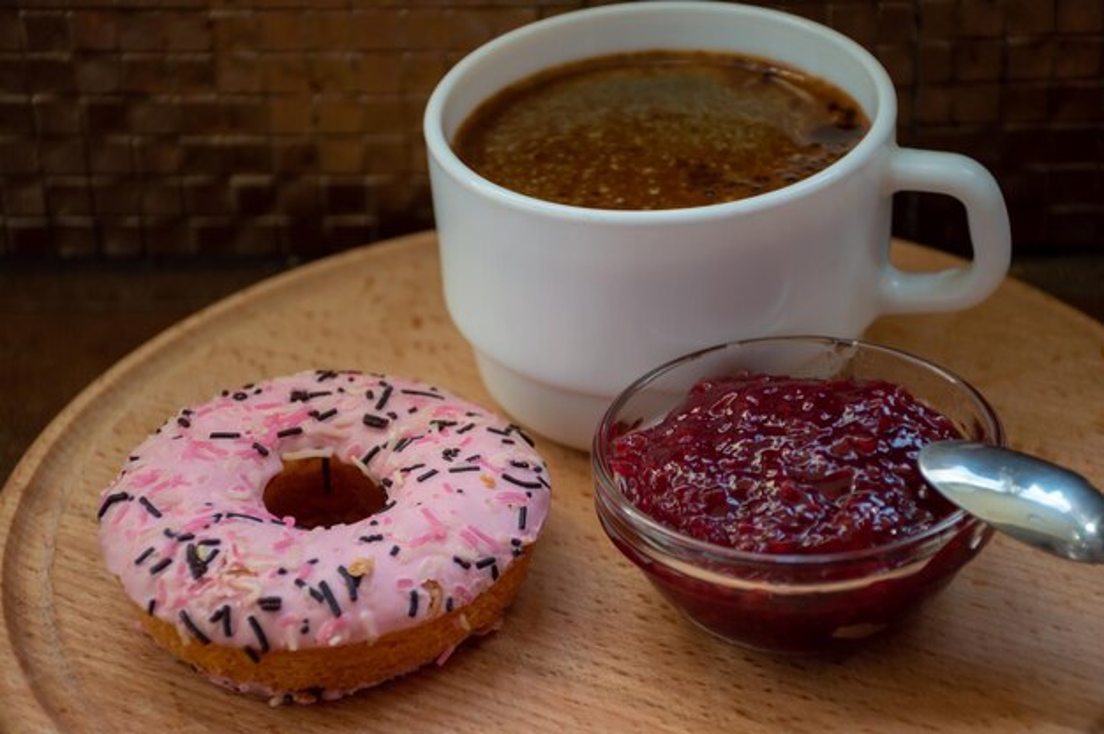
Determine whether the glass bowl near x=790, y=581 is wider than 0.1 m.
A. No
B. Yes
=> A
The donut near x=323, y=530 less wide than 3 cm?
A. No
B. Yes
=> A
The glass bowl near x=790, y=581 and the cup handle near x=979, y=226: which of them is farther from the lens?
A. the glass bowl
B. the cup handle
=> B
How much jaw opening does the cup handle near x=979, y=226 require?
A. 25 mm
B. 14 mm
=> A
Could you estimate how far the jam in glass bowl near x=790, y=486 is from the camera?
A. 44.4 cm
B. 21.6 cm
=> A
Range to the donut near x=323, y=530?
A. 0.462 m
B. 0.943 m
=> A
